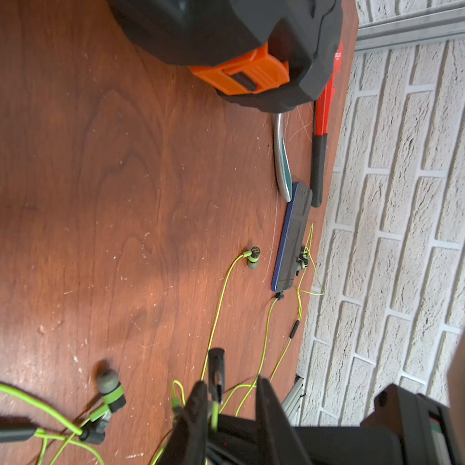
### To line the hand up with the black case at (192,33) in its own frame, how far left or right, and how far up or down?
Left by 0.7in / up by 4.3in

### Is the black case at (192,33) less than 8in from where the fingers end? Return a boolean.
True

